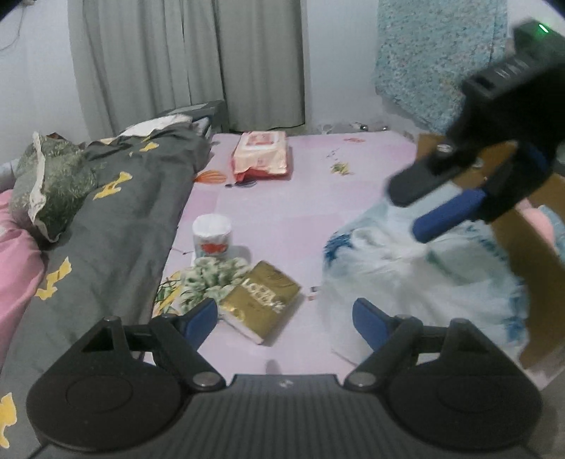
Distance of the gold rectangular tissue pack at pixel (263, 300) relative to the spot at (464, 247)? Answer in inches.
7.7in
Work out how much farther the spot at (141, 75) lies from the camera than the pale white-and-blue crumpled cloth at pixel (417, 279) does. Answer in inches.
65.1in
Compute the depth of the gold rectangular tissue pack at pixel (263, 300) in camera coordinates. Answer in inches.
9.8in
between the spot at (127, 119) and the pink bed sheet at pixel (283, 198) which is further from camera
the spot at (127, 119)
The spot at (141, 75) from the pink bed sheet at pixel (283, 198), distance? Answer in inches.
95.5in
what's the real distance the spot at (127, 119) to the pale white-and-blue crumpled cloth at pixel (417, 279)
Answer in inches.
111.2in
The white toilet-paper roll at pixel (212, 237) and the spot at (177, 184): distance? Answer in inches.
8.7in
